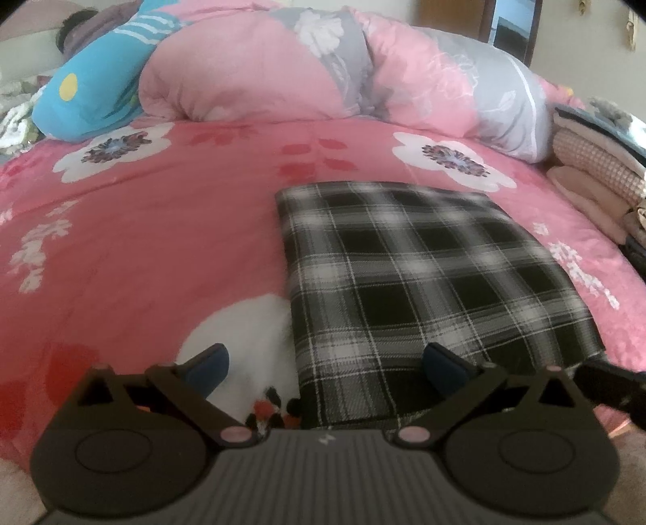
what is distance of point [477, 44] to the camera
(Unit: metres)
0.472
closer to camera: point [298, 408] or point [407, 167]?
point [298, 408]
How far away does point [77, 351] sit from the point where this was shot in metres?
0.143
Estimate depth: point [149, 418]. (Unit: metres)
0.059
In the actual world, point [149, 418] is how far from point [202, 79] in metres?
0.550
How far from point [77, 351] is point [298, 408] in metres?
0.148
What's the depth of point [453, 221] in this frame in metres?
0.247
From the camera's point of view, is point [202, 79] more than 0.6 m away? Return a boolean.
false
